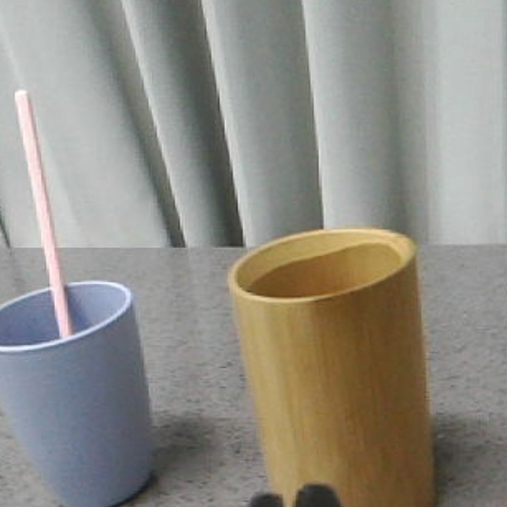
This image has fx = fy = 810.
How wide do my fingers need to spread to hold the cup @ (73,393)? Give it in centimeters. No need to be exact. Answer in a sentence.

The real-world width of the cup @ (73,393) is close to 7 centimeters.

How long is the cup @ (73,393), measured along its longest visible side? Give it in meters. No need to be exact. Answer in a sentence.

The overall length of the cup @ (73,393) works out to 0.12 meters.

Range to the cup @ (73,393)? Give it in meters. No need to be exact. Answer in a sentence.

The distance between the lens and the cup @ (73,393) is 0.38 meters.

